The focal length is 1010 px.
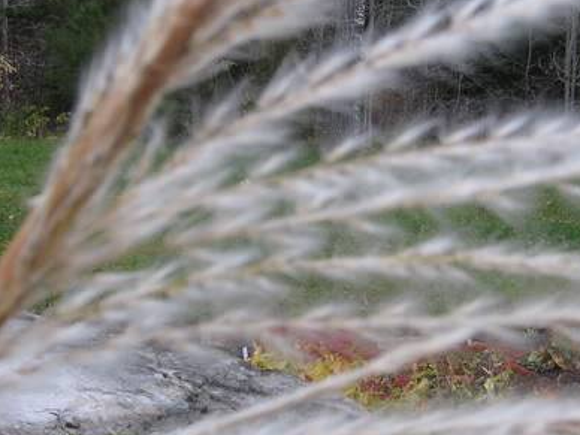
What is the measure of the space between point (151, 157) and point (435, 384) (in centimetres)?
485

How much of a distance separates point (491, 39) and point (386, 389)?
464 cm

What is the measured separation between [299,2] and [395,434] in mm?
275

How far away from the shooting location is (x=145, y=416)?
3.42 m

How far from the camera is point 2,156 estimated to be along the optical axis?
1465 centimetres

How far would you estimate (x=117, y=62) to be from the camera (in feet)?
1.83

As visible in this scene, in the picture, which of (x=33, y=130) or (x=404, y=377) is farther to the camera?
(x=33, y=130)

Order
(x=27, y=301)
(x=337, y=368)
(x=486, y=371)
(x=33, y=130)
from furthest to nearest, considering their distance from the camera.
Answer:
(x=33, y=130)
(x=486, y=371)
(x=337, y=368)
(x=27, y=301)

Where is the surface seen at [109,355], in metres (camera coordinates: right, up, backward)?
(-0.11, -0.09, -0.65)

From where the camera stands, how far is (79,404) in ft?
10.9

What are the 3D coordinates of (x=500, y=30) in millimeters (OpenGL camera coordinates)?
(115, 102, -543)

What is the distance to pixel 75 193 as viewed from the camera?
0.53m

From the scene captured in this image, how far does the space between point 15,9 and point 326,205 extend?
24.2 metres

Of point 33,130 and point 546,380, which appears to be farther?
point 33,130

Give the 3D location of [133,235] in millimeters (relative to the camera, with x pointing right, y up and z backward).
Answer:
(-86, -10, -563)

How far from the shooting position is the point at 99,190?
537mm

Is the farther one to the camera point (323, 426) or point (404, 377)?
point (404, 377)

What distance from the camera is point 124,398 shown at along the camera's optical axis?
3.47 meters

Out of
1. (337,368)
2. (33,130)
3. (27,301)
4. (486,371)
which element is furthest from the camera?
(33,130)

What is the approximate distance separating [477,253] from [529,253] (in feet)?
0.14

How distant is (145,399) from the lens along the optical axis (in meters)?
3.53

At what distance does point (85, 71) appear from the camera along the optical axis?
0.65 metres

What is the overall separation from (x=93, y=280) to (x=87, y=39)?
15069mm
